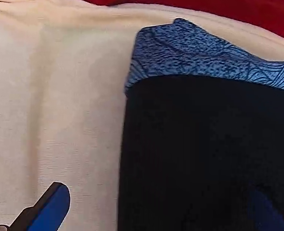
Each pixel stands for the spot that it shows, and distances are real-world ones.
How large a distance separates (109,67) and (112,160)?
3.00 inches

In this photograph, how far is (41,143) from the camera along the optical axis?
0.528 ft

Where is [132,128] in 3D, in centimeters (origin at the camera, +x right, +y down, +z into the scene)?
(-0.5, 0.7, 12.7)

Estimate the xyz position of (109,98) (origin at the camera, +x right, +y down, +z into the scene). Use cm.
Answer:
(-2.6, -1.3, 17.5)

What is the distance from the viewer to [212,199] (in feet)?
0.360

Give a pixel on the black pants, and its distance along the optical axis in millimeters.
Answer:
(222, 163), 115 millimeters

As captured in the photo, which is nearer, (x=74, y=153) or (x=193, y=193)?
(x=193, y=193)

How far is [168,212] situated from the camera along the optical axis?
4.24 inches

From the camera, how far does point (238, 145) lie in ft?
0.389

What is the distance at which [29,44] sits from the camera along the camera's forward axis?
169 millimetres

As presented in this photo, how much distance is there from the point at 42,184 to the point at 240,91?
0.518 ft

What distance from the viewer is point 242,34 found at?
20.3 centimetres

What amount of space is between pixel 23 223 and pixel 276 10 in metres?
0.258

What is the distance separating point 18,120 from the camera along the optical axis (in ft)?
0.513

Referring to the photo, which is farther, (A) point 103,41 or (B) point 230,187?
(A) point 103,41

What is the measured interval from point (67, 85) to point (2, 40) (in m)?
0.078

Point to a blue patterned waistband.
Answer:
(230, 62)

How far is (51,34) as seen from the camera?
0.582ft
